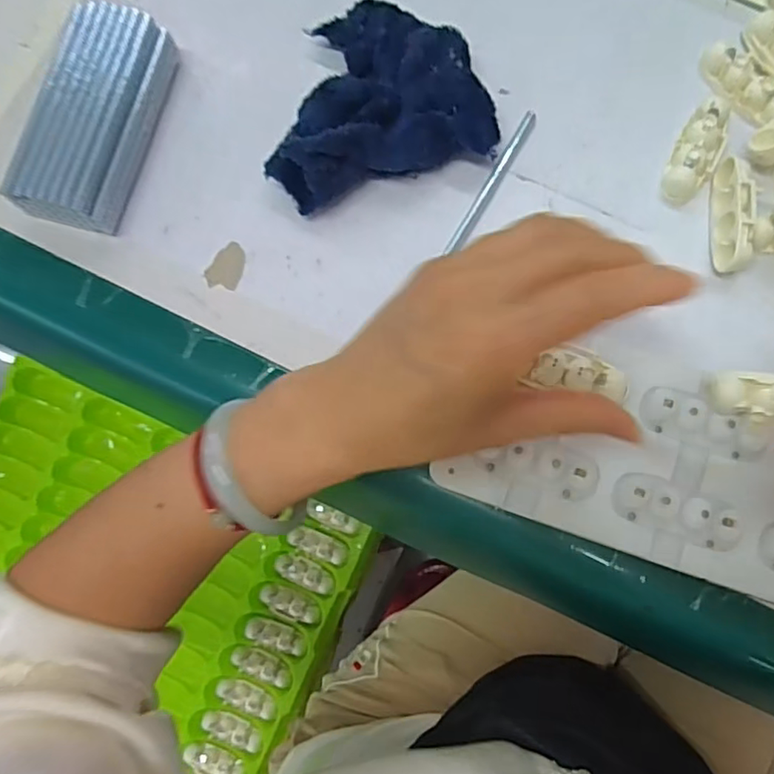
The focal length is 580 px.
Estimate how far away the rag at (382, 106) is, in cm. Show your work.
Edge pixels: (264, 172), (493, 100)
Real span: about 13.1 cm
Apparent span = sqrt((493 - 264)^2 + (172 - 100)^2) = 240 px
Distance from the camera = focal length * real span / apparent span = 580 * 13.1 / 240 = 31.7 cm
